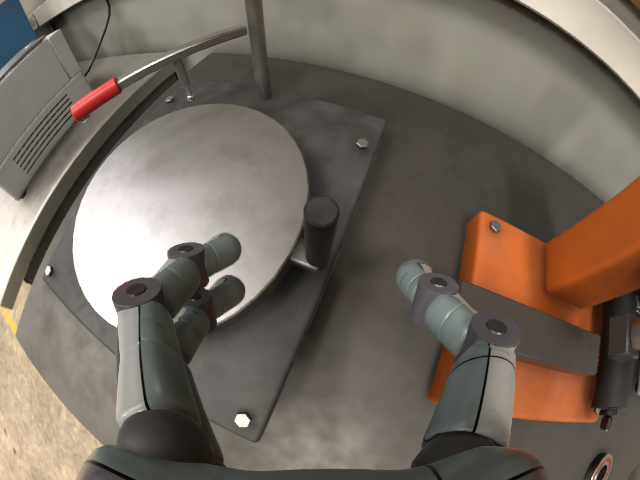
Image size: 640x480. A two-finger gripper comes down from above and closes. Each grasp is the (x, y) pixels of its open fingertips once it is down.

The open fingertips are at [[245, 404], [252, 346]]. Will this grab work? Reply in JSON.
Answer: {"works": false, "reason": "misses"}

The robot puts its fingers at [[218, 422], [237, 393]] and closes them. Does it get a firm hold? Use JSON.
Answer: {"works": false, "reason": "misses"}

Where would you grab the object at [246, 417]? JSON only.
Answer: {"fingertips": [[228, 404], [260, 432]]}

